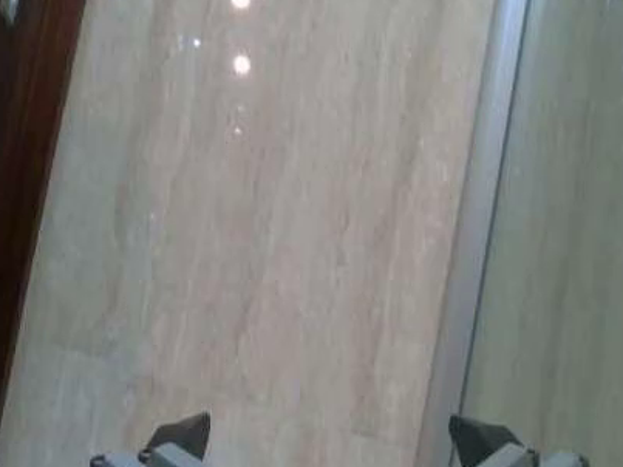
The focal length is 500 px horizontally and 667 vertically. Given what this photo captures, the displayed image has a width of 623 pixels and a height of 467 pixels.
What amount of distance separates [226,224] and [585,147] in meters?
0.496

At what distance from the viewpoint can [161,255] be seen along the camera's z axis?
1.924ft

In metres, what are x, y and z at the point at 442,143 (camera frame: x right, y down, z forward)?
(0.173, -0.088, 0.655)

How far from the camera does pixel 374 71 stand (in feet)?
2.116

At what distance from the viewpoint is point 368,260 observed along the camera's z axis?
0.629 meters

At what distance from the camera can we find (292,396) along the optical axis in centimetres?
60.3

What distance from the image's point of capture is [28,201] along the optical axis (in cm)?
54.6

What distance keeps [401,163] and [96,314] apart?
0.396 metres

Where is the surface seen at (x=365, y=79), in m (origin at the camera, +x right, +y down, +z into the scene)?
(0.070, -0.146, 0.642)

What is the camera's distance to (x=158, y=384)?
577mm

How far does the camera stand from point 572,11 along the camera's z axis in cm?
69.4

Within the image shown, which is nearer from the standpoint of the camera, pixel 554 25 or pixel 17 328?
pixel 17 328

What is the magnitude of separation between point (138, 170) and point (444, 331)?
400mm

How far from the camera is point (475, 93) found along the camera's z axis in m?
0.665

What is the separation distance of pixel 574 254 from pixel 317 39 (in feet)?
1.345

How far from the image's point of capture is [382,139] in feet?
2.105

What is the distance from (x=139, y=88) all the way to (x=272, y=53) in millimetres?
163

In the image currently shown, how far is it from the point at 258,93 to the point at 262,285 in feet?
0.578

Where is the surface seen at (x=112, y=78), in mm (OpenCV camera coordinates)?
(-233, -137, 588)
